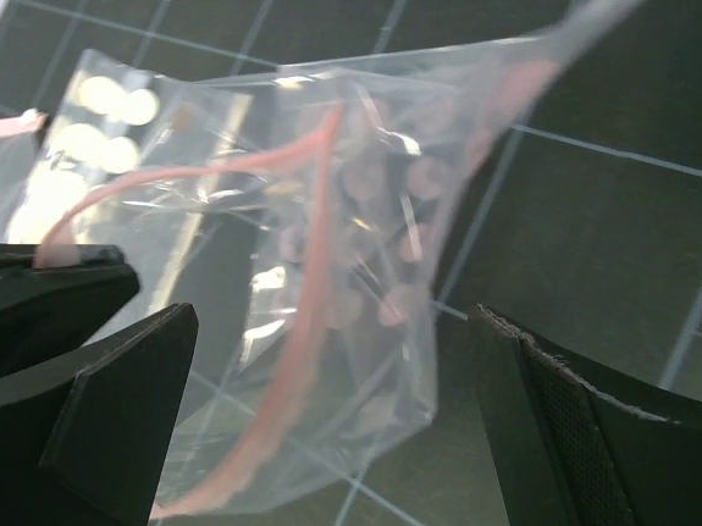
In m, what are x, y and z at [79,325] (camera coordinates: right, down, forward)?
(-0.082, 0.019, 0.142)

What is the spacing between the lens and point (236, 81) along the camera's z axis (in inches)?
13.50

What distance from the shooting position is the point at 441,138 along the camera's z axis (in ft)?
0.923

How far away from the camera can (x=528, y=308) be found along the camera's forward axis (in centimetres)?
24.5

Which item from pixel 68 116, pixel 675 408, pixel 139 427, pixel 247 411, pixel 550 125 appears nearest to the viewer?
pixel 675 408

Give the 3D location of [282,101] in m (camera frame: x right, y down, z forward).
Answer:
(-0.047, -0.111, 0.327)

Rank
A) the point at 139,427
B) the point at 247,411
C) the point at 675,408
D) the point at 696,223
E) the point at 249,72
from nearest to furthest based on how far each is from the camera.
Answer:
the point at 675,408 → the point at 139,427 → the point at 696,223 → the point at 247,411 → the point at 249,72

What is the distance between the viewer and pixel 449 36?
289 millimetres

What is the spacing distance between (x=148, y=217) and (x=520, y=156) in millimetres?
258

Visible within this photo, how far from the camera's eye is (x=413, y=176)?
0.285 metres

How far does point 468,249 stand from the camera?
261 millimetres

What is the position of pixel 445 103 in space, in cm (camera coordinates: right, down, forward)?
(5.5, -9.5, 28.3)

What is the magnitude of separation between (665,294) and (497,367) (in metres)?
0.147

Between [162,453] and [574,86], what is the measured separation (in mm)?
260

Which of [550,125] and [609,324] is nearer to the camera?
[609,324]

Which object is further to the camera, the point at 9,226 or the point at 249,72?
the point at 9,226

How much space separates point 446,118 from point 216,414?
22.9 centimetres

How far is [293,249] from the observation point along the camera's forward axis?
0.301 metres

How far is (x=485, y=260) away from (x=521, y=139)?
0.070 meters

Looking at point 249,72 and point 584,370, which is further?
point 249,72

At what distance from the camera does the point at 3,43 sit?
18.20 inches

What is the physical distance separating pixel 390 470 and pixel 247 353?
0.363ft

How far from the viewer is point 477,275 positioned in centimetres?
25.7
